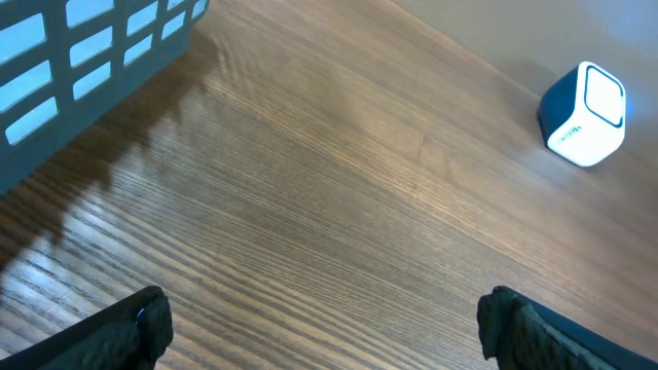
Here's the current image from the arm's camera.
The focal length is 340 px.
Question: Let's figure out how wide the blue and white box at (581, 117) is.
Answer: approx. 143mm

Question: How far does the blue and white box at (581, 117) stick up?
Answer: approx. 86mm

